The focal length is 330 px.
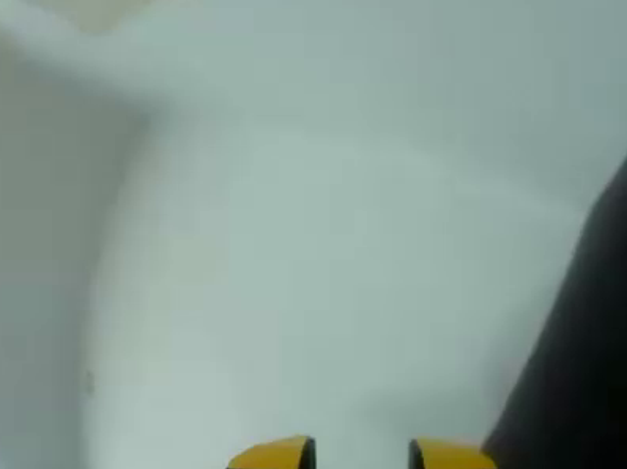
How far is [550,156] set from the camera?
1.196ft

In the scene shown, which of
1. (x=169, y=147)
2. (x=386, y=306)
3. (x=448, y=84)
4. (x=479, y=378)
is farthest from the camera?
(x=169, y=147)

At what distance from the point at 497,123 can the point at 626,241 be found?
0.807 ft

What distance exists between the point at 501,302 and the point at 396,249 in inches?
8.93

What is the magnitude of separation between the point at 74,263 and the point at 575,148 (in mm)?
1671

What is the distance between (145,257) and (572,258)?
121.5 cm

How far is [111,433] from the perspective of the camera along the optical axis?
108.1cm

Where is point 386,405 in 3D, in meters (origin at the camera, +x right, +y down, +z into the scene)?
(0.138, 0.331, 0.577)

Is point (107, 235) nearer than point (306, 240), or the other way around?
point (306, 240)

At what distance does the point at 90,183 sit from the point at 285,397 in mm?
1200

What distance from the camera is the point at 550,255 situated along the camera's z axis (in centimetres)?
48.1

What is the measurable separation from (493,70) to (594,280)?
9.38 inches

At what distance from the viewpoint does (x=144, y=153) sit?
123.9cm

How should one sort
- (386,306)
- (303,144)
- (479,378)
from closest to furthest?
(479,378), (386,306), (303,144)

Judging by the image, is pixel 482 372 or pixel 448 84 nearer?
pixel 448 84

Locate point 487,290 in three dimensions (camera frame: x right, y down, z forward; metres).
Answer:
(0.308, 0.093, 0.530)

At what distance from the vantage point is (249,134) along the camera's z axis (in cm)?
91.3

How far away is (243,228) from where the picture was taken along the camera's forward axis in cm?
85.2

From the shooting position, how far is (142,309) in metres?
1.042

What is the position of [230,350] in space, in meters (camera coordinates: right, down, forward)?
(-0.217, 0.287, 0.798)

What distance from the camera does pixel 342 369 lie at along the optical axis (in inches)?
25.18

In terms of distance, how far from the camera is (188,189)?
1.016 meters

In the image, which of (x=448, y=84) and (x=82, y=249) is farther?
(x=82, y=249)
